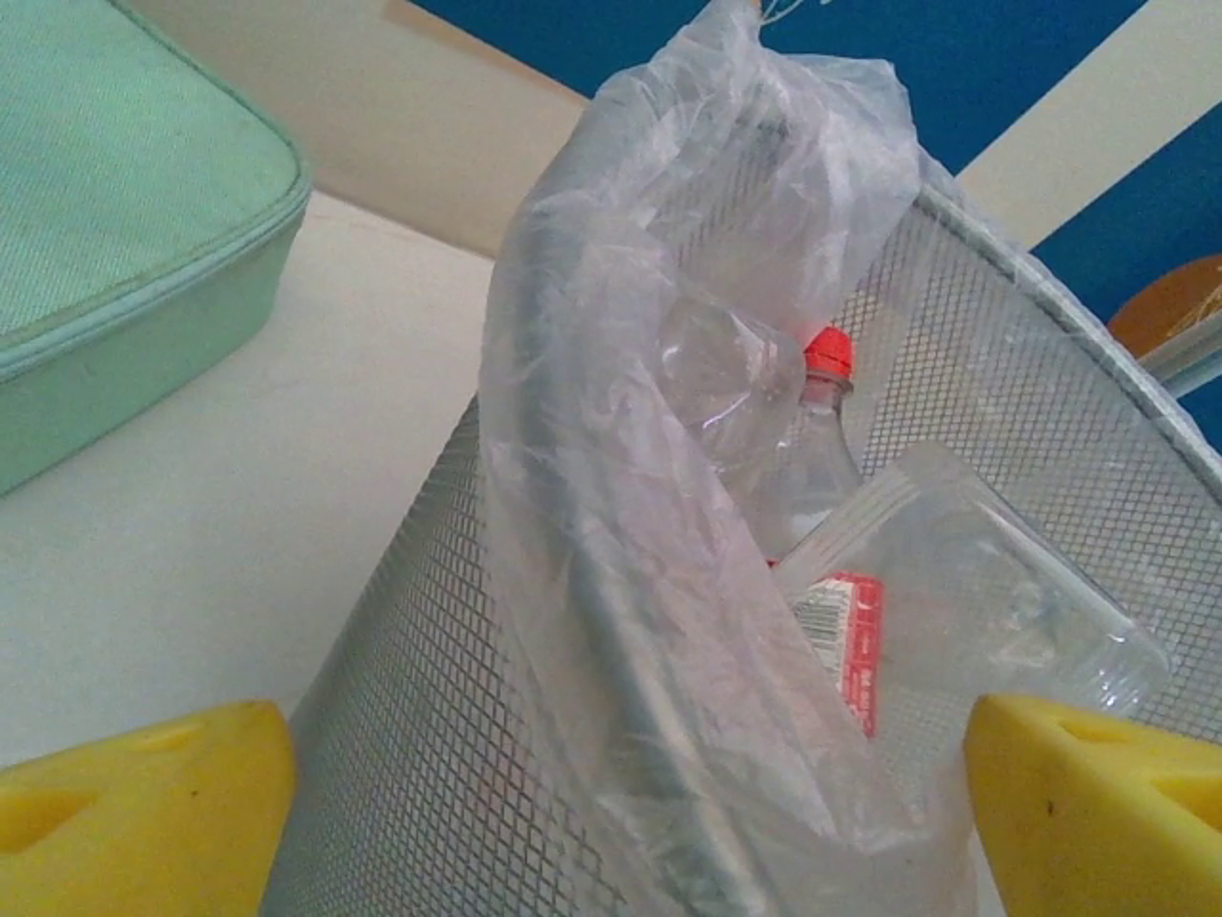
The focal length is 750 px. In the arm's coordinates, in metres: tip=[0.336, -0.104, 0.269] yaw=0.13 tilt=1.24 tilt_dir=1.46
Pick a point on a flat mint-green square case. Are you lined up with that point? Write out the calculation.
Flat mint-green square case: pixel (134, 230)
Spot straight below the gripper: below the picture
Error right in the picture ~ -0.121 m
Error up in the picture ~ 0.225 m
Picture right, in the arm's axes = (cos(yaw), sin(yaw)) = (cos(0.13), sin(0.13)) = (0.992, 0.130)
Picture up, in the arm's axes = (-sin(yaw), cos(yaw)) = (-0.130, 0.992)
Move = error right * picture right + error up * picture up = -0.121 * (0.992, 0.130) + 0.225 * (-0.130, 0.992) = (-0.149, 0.207) m
Goal = tip + move = (0.336, -0.104) + (-0.149, 0.207) = (0.187, 0.103) m
Length of the move = sqrt((-0.149)**2 + 0.207**2) = 0.255 m
Lined up (within 0.02 m)? 0.255 >= 0.02, so no
